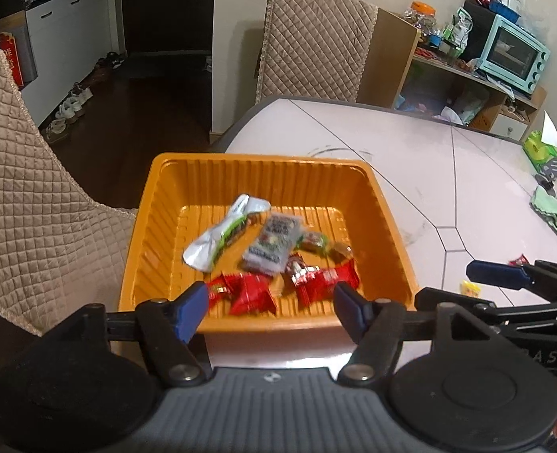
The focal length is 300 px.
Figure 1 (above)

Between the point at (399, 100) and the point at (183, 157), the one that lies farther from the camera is the point at (399, 100).
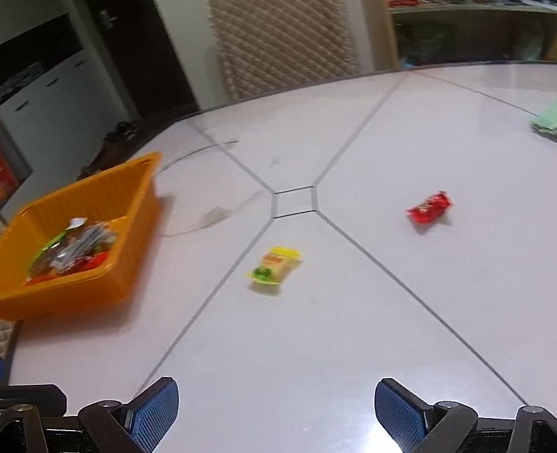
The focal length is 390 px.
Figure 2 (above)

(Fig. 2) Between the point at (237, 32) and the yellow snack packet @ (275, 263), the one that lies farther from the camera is the point at (237, 32).
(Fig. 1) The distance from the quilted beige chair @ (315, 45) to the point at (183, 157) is 95.5cm.
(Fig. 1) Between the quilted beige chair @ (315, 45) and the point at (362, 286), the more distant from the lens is the quilted beige chair @ (315, 45).
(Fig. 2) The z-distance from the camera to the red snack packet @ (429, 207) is 33.7cm.
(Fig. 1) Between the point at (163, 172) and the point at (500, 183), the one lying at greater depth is the point at (500, 183).
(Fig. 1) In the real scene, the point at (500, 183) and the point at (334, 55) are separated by 82.7cm, point to point.
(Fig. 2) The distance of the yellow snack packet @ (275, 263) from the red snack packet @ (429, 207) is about 15.0cm.
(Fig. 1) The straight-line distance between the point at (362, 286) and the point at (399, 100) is 103.5cm.
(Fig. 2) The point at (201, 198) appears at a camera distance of 48.7cm.
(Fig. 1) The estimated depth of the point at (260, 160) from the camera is 35.0cm.
